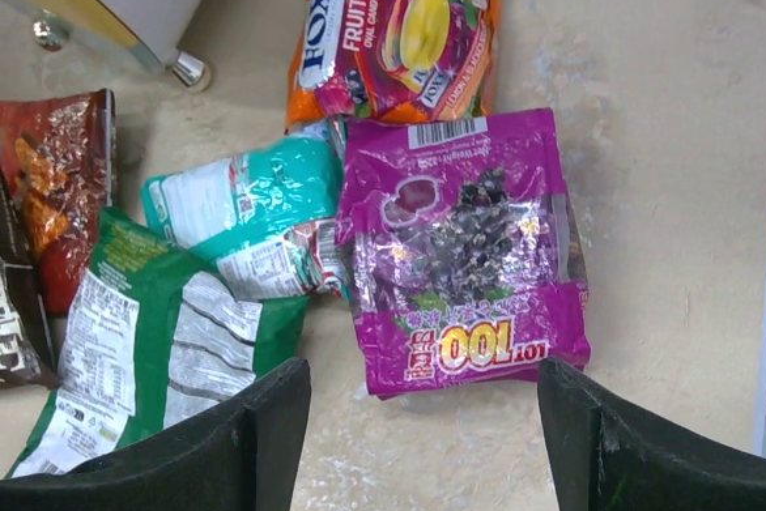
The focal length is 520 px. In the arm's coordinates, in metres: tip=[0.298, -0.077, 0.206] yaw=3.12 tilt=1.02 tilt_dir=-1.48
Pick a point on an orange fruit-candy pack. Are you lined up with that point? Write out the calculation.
Orange fruit-candy pack: at (384, 56)
Spot straight below the gripper: (474, 370)
Offset right in the picture ≈ -0.056 m
Offset up in the picture ≈ 0.205 m
Picture right, in the arm's axes = (cos(yaw), sin(yaw)) = (cos(3.12), sin(3.12)) = (-1.000, 0.022)
Picture up, in the arm's axes = (-sin(yaw), cos(yaw)) = (-0.022, -1.000)
Move = offset right · picture right + offset up · picture up = -0.056 · (-1.000, 0.022) + 0.205 · (-0.022, -1.000) = (0.051, -0.206) m
Target = tip + move = (0.298, -0.077) + (0.051, -0.206) = (0.349, -0.283) m
Length of the move = √(0.051² + (-0.206)²) = 0.212 m
Lined up (within 0.02 m)? 0.212 ≥ 0.02, so no
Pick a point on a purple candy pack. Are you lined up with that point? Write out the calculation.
Purple candy pack: at (458, 233)
Spot straight below the gripper: (474, 370)
Offset right in the picture ≈ -0.008 m
Offset up in the picture ≈ 0.079 m
Picture right, in the arm's axes = (cos(yaw), sin(yaw)) = (cos(3.12), sin(3.12)) = (-1.000, 0.022)
Picture up, in the arm's axes = (-sin(yaw), cos(yaw)) = (-0.022, -1.000)
Move = offset right · picture right + offset up · picture up = -0.008 · (-1.000, 0.022) + 0.079 · (-0.022, -1.000) = (0.006, -0.079) m
Target = tip + move = (0.298, -0.077) + (0.006, -0.079) = (0.304, -0.156) m
Length of the move = √(0.006² + (-0.079)²) = 0.079 m
Lined up (within 0.02 m)? 0.079 ≥ 0.02, so no
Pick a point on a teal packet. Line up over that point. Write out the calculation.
Teal packet: at (254, 213)
Spot straight below the gripper: (474, 370)
Offset right in the picture ≈ -0.146 m
Offset up in the picture ≈ 0.105 m
Picture right, in the arm's axes = (cos(yaw), sin(yaw)) = (cos(3.12), sin(3.12)) = (-1.000, 0.022)
Picture up, in the arm's axes = (-sin(yaw), cos(yaw)) = (-0.022, -1.000)
Move = offset right · picture right + offset up · picture up = -0.146 · (-1.000, 0.022) + 0.105 · (-0.022, -1.000) = (0.144, -0.108) m
Target = tip + move = (0.298, -0.077) + (0.144, -0.108) = (0.442, -0.185) m
Length of the move = √(0.144² + (-0.108)²) = 0.180 m
Lined up before moving (within 0.02 m)? 0.180 ≥ 0.02, so no
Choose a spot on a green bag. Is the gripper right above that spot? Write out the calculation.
Green bag: at (161, 345)
Spot straight below the gripper: (474, 370)
Offset right in the picture ≈ -0.207 m
Offset up in the picture ≈ 0.017 m
Picture right, in the arm's axes = (cos(yaw), sin(yaw)) = (cos(3.12), sin(3.12)) = (-1.000, 0.022)
Picture up, in the arm's axes = (-sin(yaw), cos(yaw)) = (-0.022, -1.000)
Move = offset right · picture right + offset up · picture up = -0.207 · (-1.000, 0.022) + 0.017 · (-0.022, -1.000) = (0.207, -0.022) m
Target = tip + move = (0.298, -0.077) + (0.207, -0.022) = (0.505, -0.099) m
Length of the move = √(0.207² + (-0.022)²) = 0.208 m
Lined up (within 0.02 m)? 0.208 ≥ 0.02, so no
